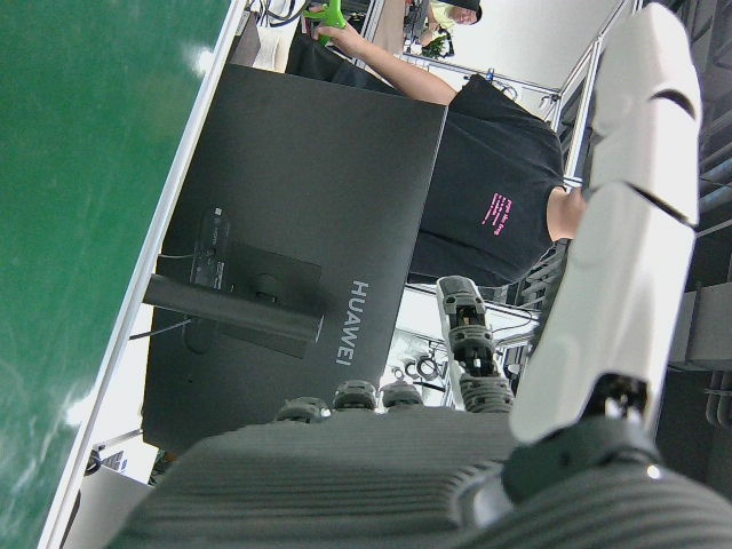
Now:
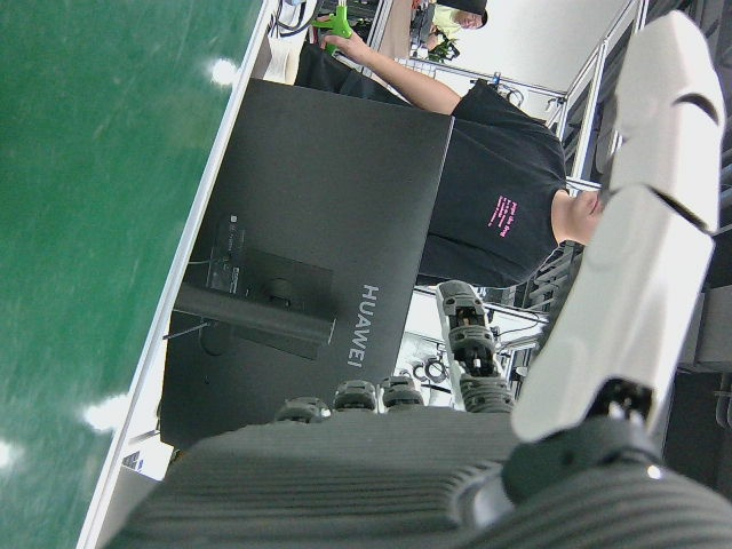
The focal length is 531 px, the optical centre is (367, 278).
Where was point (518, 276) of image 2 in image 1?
[511, 275]
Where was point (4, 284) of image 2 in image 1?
out of view
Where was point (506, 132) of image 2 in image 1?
[500, 127]
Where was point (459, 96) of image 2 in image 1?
[454, 90]
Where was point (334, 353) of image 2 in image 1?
[322, 352]
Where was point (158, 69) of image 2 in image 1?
[116, 34]
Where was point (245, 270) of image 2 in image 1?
[230, 265]
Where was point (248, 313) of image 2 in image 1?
[232, 310]
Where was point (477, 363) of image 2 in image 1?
moved
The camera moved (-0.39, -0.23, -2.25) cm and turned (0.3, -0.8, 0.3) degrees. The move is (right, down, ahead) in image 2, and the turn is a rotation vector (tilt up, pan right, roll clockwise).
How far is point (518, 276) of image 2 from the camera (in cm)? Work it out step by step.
Match in image 1: (511, 275)
Lens distortion: small
Without the rotation = (511, 275) rotated by (-0.3, 0.8, -0.3) degrees = (519, 277)
Shift in x = 519 - 518 = 1 px, too small to triangulate
Estimated depth ~ 135.3 cm
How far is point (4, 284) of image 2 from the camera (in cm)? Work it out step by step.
Match in image 1: out of view, so can't triangulate
Estimated depth ~ 16.7 cm
